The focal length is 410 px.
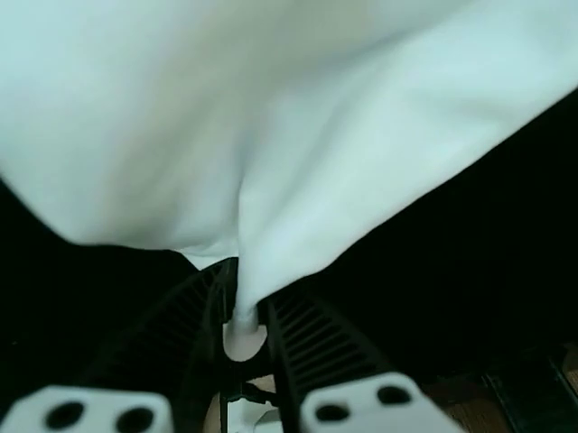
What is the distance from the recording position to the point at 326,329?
4.45 inches

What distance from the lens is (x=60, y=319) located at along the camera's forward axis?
0.17 metres

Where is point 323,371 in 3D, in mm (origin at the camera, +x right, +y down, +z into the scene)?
(11, 39, 100)

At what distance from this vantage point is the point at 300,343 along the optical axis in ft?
0.36

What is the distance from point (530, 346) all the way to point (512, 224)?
0.07 metres

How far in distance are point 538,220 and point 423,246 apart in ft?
0.13

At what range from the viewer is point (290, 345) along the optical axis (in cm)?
11.0

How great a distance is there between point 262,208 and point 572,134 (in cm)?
10.3

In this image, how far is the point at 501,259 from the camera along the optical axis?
15.2 centimetres

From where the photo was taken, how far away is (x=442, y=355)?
7.05 inches

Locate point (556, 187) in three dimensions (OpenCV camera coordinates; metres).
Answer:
(0.092, -0.008, 0.137)

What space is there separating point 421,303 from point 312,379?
0.08 m

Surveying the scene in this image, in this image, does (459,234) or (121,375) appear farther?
(459,234)

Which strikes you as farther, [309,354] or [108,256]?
[108,256]

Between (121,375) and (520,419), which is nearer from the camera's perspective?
(121,375)

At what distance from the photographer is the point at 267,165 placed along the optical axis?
0.15 metres

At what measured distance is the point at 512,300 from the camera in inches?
6.43
